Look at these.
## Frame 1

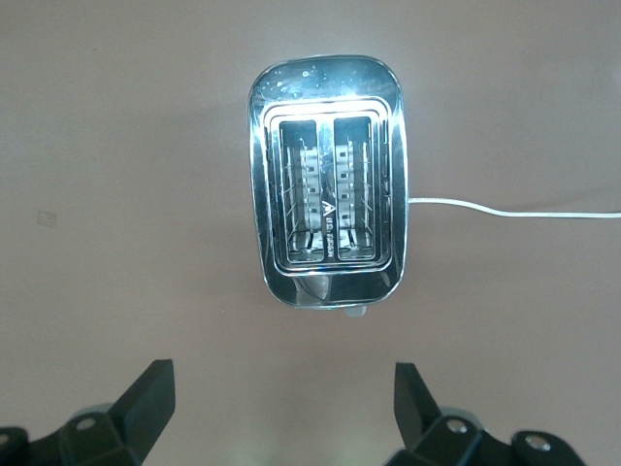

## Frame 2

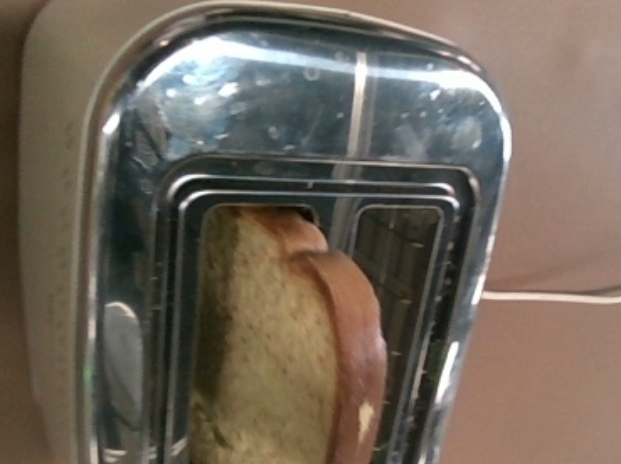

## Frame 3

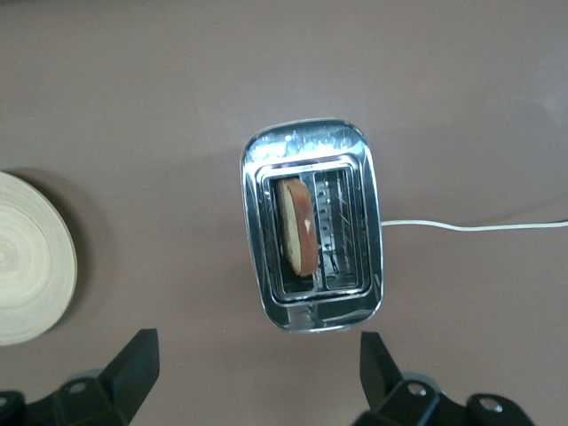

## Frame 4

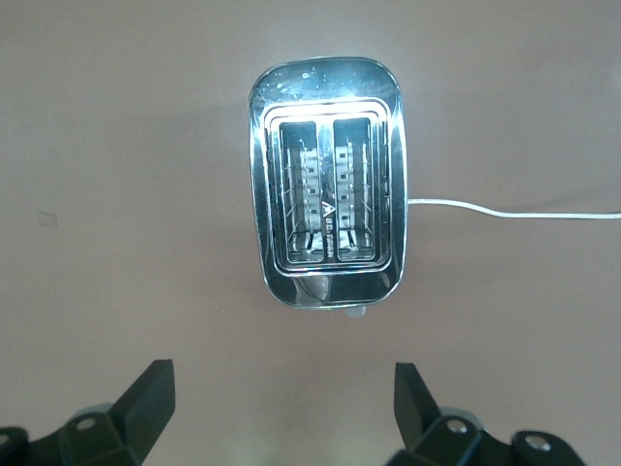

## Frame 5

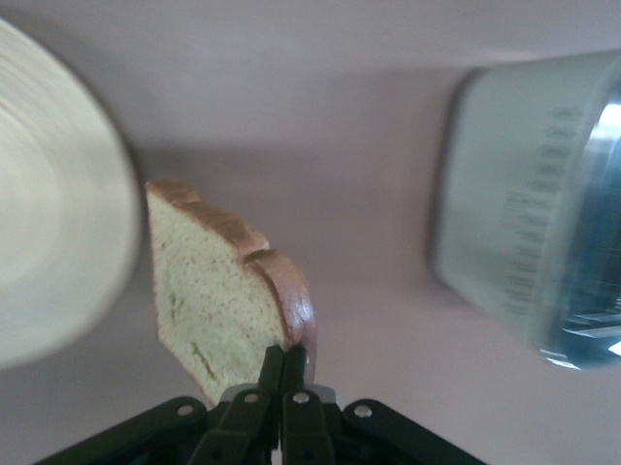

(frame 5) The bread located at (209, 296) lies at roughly 18.2 cm from the camera.
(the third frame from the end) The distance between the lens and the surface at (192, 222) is 58.5 cm.
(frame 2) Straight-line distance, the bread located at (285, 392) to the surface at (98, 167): 8.6 cm.
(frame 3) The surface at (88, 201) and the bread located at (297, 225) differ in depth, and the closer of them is the bread located at (297, 225).
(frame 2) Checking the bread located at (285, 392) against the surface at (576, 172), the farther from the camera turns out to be the surface at (576, 172).
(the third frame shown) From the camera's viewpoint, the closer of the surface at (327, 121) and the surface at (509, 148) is the surface at (327, 121).
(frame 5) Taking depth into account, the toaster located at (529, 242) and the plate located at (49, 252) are 39.4 cm apart.
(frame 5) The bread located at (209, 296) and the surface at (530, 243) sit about 24.0 cm from each other.
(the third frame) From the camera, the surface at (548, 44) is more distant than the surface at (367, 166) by 14.4 cm.
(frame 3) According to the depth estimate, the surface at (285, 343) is 61.1 cm from the camera.
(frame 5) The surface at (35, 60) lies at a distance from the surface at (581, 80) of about 38.0 cm.
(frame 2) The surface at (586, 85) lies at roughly 50.3 cm from the camera.
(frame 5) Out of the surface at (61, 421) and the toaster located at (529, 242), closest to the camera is the toaster located at (529, 242).
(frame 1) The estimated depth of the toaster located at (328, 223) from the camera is 37.7 cm.
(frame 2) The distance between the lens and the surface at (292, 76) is 19.9 cm.
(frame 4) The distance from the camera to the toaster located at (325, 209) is 37.7 cm.
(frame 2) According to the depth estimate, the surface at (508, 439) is 62.1 cm from the camera.
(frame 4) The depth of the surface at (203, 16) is 51.2 cm.
